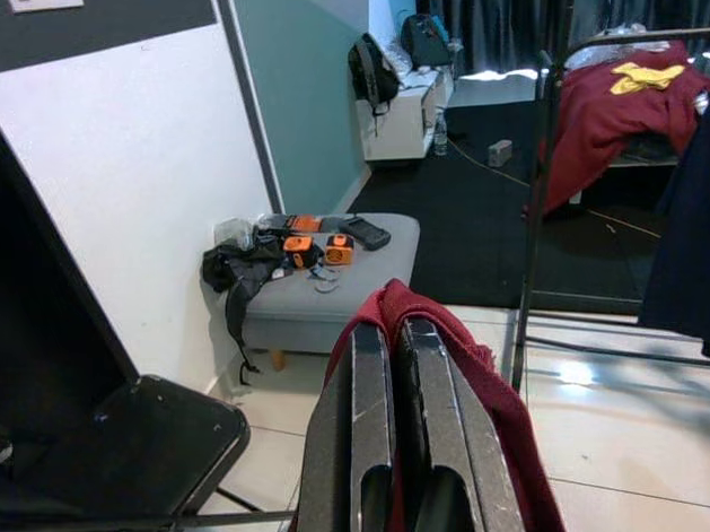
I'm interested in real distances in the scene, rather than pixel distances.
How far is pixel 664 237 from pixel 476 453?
1133 mm

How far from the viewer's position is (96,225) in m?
0.922

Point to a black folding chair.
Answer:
[121, 450]

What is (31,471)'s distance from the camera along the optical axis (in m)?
0.809

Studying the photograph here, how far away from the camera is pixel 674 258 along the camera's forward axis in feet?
3.198

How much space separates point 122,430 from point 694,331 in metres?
1.206

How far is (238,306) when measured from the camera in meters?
1.150

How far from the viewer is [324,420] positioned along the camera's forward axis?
76mm

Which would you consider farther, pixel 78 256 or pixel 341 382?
pixel 78 256

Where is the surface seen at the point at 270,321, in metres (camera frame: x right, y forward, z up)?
(-0.213, 1.154, -0.139)

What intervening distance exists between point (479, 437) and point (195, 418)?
88.4 centimetres

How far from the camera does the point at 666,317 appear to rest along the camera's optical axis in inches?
40.34

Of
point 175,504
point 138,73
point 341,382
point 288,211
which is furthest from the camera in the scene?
point 288,211

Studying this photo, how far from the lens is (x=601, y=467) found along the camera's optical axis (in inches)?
39.65

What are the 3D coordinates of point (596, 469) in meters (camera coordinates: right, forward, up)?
(0.537, 1.004, -0.452)

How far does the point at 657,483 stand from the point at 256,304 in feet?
3.230

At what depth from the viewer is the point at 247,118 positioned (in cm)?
137.0

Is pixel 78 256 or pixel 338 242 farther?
pixel 338 242
